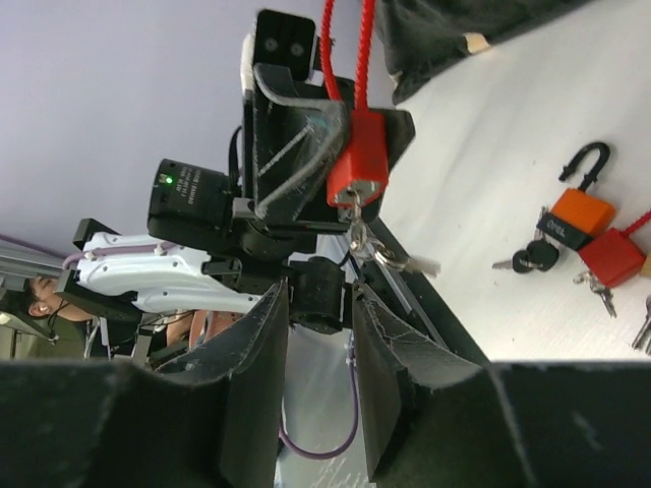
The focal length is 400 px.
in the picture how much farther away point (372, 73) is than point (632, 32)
About 37 cm
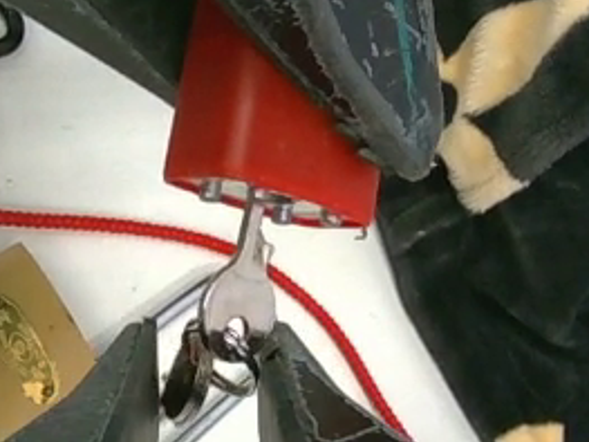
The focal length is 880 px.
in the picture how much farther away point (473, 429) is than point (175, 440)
About 10 cm
